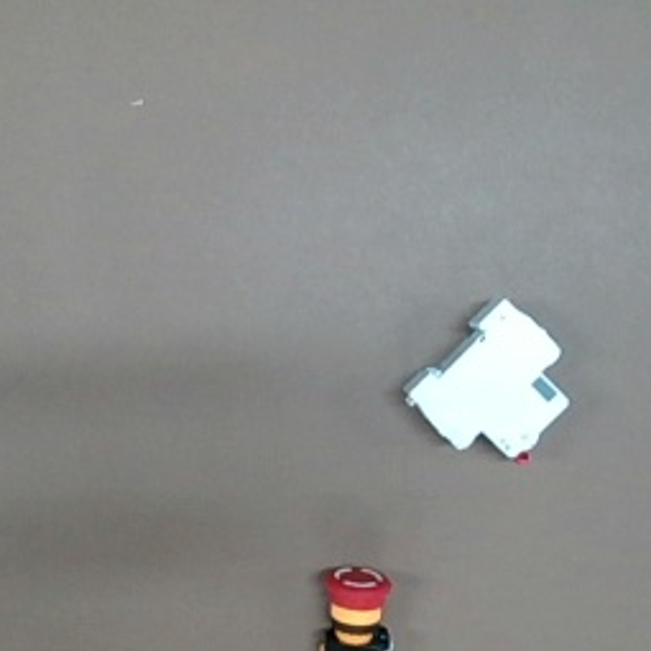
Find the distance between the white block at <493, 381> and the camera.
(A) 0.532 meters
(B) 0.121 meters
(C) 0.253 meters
(A)
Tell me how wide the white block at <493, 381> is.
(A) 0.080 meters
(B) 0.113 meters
(A)
